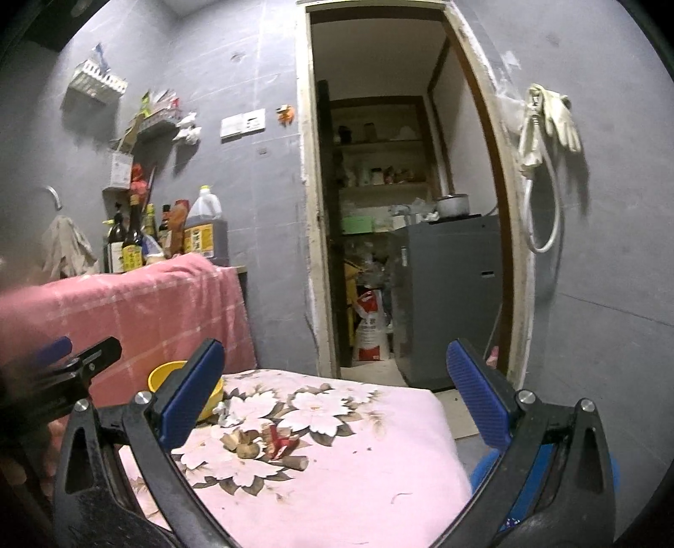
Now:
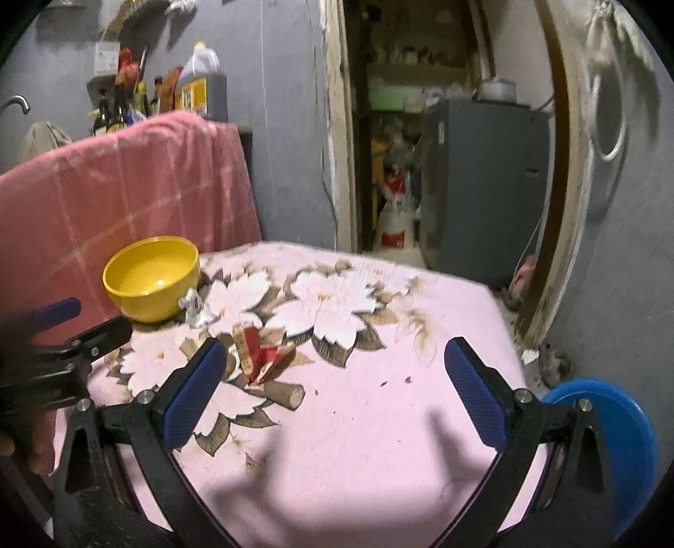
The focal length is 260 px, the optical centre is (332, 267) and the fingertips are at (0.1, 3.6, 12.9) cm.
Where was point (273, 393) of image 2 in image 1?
[288, 462]
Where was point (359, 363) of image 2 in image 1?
[340, 443]
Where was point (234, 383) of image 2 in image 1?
[261, 459]
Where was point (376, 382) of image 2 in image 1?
[350, 452]
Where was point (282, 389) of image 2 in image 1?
[294, 459]
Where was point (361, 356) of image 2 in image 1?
[341, 439]
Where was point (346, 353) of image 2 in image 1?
[331, 438]
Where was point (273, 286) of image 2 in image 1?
[279, 402]
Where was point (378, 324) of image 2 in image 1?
[350, 421]
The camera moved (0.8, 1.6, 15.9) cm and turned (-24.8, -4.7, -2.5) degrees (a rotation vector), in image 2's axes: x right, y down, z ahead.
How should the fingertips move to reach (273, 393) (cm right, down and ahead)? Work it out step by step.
Match in image 1: (288, 462)
Lens distortion: too large to triangulate
Depth by eye ≈ 18.1 cm
Right of the camera ≈ -4.6 cm
Down from the camera ≈ 9.8 cm
From the fingertips = (right, down, depth) − fingertips = (-4.6, 9.8, 18.1) − (0.1, 3.6, 12.9) = (-4.7, 6.2, 5.2) cm
Would the fingertips close on that exact spot? no
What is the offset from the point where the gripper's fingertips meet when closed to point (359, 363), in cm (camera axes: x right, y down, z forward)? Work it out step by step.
Match in image 1: (340, 443)
Lens distortion: too large to triangulate
Depth by eye ≈ 19.8 cm
Right of the camera ≈ 2.2 cm
Down from the camera ≈ 7.7 cm
From the fingertips = (right, down, depth) − fingertips = (2.2, 7.7, 19.8) − (0.1, 3.6, 12.9) = (2.1, 4.1, 6.9) cm
Would the fingertips close on that exact spot? no
